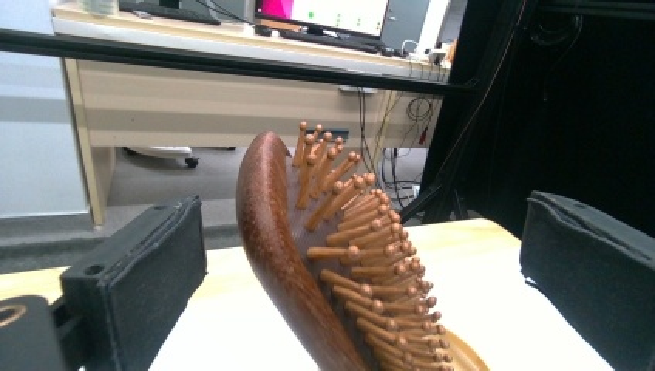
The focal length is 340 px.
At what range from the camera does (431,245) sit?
0.468 meters

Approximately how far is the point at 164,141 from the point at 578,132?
1.484m

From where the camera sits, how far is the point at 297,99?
1.339 meters

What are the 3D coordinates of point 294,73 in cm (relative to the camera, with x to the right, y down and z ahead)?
(-9.8, -32.5, 97.0)

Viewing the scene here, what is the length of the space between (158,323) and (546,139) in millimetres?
1481

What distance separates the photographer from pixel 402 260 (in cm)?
7.9

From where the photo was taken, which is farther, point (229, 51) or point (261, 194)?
point (229, 51)

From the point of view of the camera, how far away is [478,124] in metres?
1.283

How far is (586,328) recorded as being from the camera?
2.92 inches

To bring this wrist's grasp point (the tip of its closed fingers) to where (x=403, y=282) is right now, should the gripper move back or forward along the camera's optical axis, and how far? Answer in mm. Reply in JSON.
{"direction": "back", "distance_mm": 34}

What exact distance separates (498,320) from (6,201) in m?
1.459

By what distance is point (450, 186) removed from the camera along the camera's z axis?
1.374m

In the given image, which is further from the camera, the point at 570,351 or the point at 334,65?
the point at 334,65

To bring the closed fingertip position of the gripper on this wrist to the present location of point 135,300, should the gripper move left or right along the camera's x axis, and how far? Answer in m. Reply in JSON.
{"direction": "left", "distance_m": 0.046}

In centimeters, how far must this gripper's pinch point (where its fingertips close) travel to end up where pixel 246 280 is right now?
25.7

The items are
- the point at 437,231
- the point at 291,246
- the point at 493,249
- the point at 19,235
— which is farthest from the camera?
the point at 19,235

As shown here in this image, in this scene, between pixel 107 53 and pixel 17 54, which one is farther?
pixel 17 54

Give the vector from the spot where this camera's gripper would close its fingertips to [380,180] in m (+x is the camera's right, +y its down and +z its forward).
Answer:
(0.266, -0.037, 1.649)

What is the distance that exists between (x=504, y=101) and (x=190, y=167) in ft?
4.957

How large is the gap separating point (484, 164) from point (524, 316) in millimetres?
1139

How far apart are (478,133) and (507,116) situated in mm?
129

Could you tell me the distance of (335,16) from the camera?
154.7 cm

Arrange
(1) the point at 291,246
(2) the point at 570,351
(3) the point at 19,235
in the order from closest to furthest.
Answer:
(1) the point at 291,246 < (2) the point at 570,351 < (3) the point at 19,235

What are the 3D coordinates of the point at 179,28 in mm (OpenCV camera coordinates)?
(-476, -504, 1069)

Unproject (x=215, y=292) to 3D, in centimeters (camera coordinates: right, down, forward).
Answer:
(-10.6, 10.1, 31.4)

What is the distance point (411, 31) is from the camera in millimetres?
4522

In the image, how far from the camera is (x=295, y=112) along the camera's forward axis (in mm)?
1370
